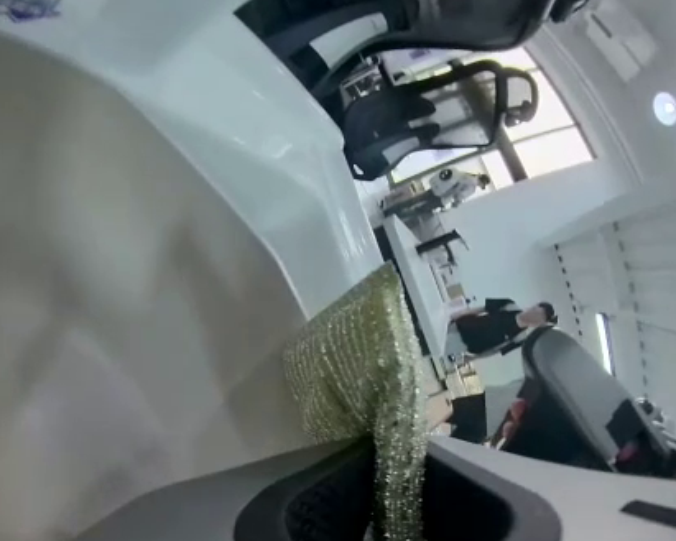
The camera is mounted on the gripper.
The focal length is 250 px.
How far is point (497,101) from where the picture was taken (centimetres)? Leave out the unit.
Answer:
74.9
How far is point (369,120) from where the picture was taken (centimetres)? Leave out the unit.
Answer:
88.1
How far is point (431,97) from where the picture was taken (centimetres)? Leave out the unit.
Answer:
79.7
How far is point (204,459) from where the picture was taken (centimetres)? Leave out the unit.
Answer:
10.6
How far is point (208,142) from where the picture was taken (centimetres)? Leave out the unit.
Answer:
15.7
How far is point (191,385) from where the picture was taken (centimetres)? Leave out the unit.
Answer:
12.1
